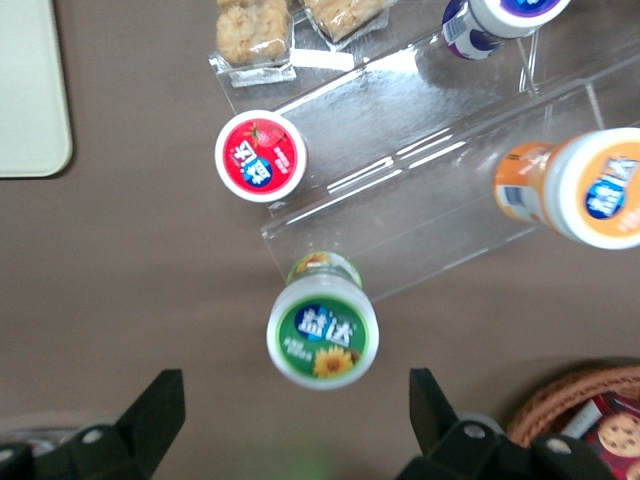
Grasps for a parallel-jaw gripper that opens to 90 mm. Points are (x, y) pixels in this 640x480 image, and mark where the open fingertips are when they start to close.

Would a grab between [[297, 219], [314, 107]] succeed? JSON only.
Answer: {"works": false, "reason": "blocked"}

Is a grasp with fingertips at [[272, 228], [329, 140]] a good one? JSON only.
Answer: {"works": false, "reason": "blocked"}

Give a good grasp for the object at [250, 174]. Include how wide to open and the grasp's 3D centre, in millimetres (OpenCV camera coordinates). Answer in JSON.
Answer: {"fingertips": [[261, 213], [275, 101]], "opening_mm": 75, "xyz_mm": [-38, -55, 260]}

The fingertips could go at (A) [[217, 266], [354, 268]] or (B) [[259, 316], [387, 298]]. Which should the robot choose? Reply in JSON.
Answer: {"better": "B", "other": "finger_hits_object"}

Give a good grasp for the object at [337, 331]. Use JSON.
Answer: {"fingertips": [[257, 313], [391, 319]]}

